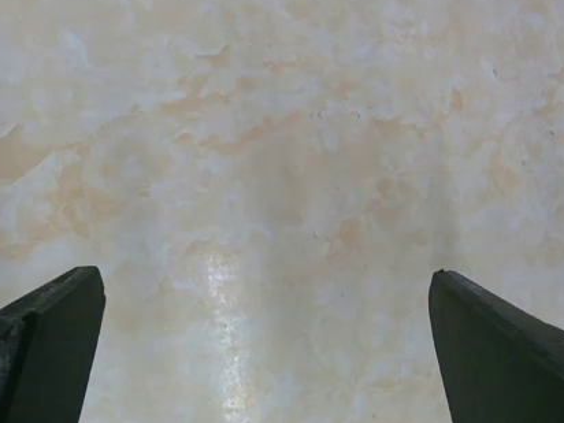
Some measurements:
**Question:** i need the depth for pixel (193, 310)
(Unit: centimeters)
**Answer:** 36.9 cm

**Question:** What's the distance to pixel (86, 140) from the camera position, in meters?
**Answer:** 0.350 m

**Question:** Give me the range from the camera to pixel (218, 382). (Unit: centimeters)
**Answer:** 37.0 cm

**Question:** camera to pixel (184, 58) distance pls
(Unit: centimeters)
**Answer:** 38.7 cm

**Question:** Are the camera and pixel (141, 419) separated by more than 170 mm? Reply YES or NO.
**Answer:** YES

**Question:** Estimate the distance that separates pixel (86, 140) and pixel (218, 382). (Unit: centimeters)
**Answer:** 17.0 cm

